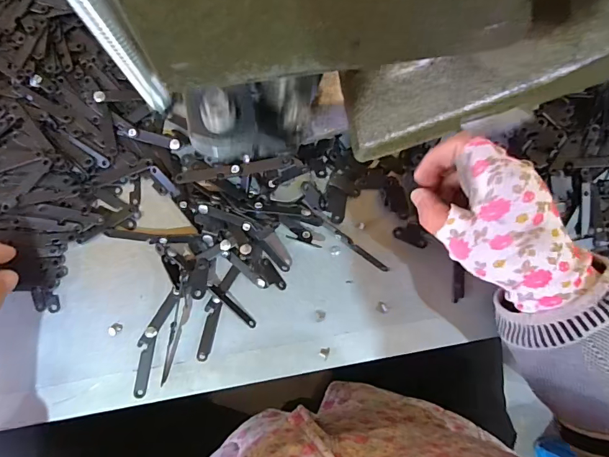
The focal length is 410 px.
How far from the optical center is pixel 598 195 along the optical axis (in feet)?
1.161

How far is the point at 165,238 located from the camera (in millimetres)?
324

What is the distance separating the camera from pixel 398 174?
35.1 centimetres

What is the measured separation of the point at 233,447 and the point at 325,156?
0.297 meters

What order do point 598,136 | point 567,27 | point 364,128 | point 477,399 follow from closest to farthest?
1. point 567,27
2. point 364,128
3. point 598,136
4. point 477,399

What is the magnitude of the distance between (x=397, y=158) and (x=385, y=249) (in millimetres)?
80

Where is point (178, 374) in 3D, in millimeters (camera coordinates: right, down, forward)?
(-96, 111, 315)

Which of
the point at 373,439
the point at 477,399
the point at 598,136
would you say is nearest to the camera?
the point at 373,439

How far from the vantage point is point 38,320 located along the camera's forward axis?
1.043 ft

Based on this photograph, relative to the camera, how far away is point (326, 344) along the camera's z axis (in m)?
0.327

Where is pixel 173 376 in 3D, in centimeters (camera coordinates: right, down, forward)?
(-10.0, 11.3, 31.4)

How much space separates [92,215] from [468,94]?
0.291 metres

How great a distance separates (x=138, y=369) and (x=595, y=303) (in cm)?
31.6

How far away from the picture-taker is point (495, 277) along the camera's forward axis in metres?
0.272

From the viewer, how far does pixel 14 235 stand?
0.323m

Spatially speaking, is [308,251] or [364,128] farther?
[308,251]

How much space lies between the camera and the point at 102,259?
0.325 meters

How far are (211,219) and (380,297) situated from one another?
0.148 meters

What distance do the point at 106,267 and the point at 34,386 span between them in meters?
0.101

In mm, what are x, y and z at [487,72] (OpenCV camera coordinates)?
(61, -52, 138)

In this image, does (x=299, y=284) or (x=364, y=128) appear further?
(x=299, y=284)

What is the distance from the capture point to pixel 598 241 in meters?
0.350

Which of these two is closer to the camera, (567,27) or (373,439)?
(567,27)
